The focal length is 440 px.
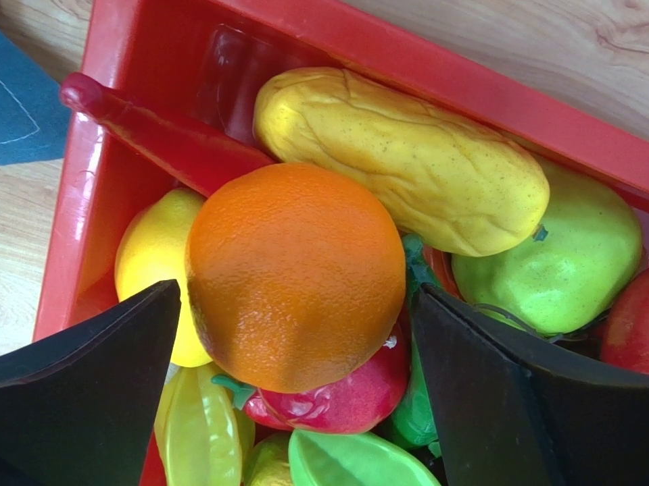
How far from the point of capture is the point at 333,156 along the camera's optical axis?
15.6 cm

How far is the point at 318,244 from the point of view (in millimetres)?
122

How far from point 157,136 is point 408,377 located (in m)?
0.144

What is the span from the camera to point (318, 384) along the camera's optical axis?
13.3 centimetres

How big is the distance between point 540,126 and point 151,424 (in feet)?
0.483

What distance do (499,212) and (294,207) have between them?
6.7cm

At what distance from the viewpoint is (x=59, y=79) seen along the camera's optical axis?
20.2cm

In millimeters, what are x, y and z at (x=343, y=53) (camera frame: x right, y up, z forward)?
(6, 56, 130)

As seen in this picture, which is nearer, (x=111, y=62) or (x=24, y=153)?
(x=111, y=62)

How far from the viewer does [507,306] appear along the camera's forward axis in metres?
0.176

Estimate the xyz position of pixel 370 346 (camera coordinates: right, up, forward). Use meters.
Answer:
(0.013, -0.031, 0.133)

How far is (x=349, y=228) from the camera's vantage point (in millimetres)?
126

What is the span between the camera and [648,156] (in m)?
0.144

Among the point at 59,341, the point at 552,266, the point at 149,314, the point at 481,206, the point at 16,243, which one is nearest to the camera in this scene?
the point at 59,341

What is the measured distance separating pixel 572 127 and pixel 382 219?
0.216 ft

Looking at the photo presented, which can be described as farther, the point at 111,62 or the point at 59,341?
the point at 111,62

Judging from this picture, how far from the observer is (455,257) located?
19.4cm
